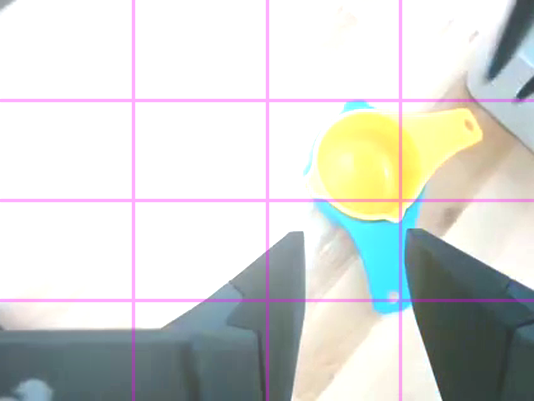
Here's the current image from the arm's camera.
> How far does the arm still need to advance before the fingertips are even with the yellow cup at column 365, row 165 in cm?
21.9 cm.
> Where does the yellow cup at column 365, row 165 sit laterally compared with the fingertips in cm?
Right by 2.7 cm.
